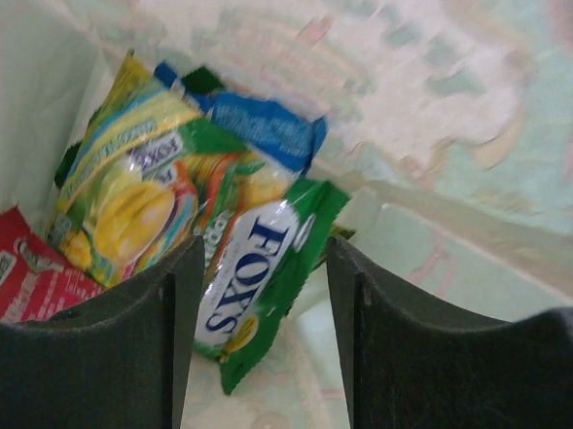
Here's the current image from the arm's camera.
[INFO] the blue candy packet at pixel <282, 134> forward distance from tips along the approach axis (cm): 7.3
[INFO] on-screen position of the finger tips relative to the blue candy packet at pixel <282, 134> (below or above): below
